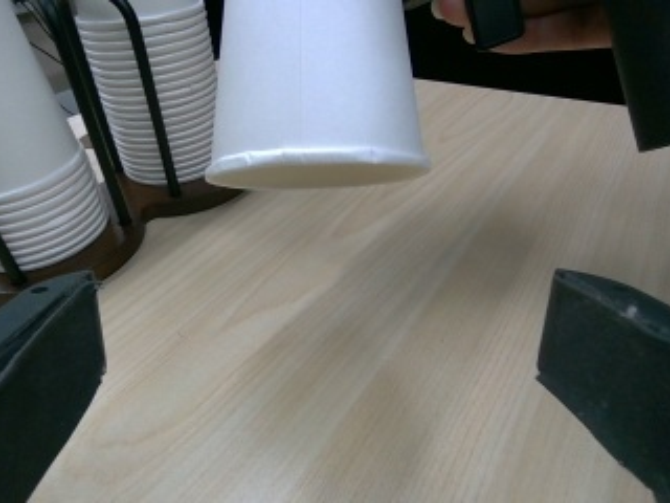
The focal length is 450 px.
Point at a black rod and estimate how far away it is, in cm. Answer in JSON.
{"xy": [149, 101], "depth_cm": 24.7}
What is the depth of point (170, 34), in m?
0.25
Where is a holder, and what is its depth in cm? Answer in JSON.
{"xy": [141, 204], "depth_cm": 28.1}
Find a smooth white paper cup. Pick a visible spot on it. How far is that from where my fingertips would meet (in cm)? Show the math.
Where the fingertips would meet: pixel (326, 277), depth ≈ 11.2 cm
Smooth white paper cup: pixel (317, 126), depth ≈ 12.9 cm
Forward = object depth - fingertip depth = 12.9 - 11.2 = 1.7 cm
Right of the fingertips ≈ -0.1 cm
Down from the fingertips ≈ -4.2 cm
Straight-line distance = sqrt(forward^2 + right^2 + down^2) = sqrt(1.7^2 + (-0.1)^2 + (-4.2)^2) = 4.5 cm
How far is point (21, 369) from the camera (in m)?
0.06
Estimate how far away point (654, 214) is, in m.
0.25
